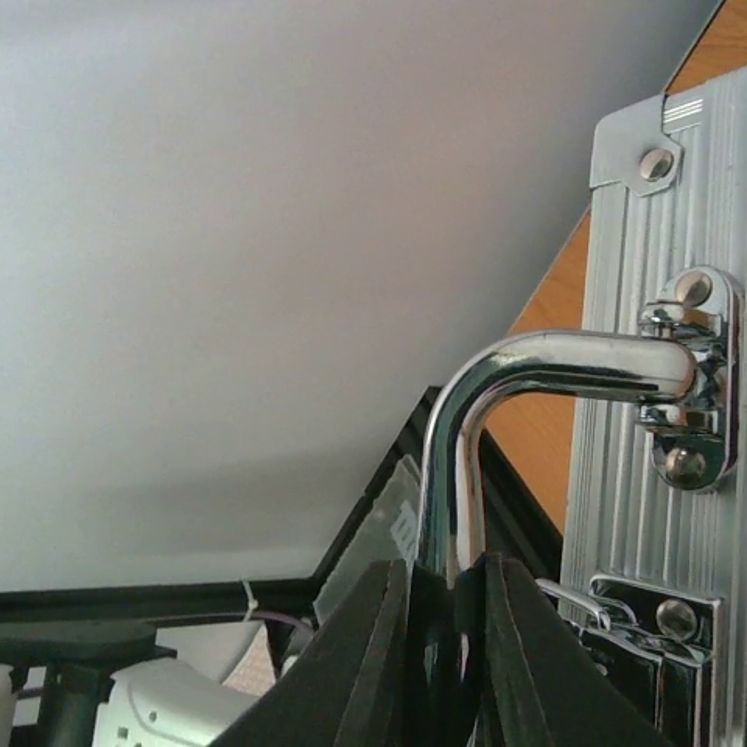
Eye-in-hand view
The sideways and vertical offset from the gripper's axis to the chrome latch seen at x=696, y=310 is 3.9 cm right and 4.0 cm up.
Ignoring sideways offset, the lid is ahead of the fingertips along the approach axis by 32.4 cm.
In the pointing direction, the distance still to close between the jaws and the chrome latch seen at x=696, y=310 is 1.8 cm.
